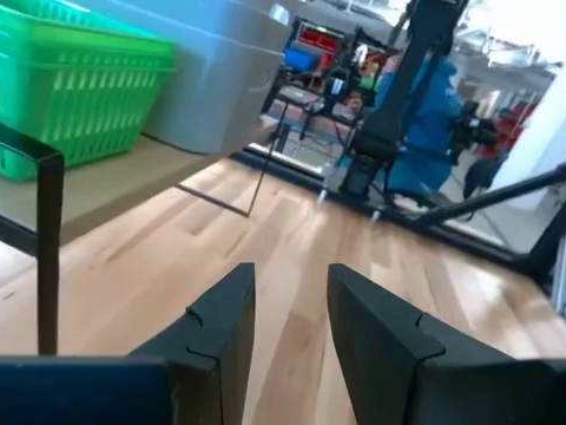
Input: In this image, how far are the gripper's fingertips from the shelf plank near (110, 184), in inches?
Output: The shelf plank near (110, 184) sits 5.2 in from the gripper's fingertips.
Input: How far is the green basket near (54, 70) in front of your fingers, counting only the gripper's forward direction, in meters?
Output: The axial distance from the jaws to the green basket near (54, 70) is 0.060 m.
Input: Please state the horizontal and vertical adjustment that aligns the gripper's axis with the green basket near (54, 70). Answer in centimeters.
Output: In the end effector's frame, pointing the fingers straight at the green basket near (54, 70) calls for a shift of 9.1 cm left and 5.8 cm up.
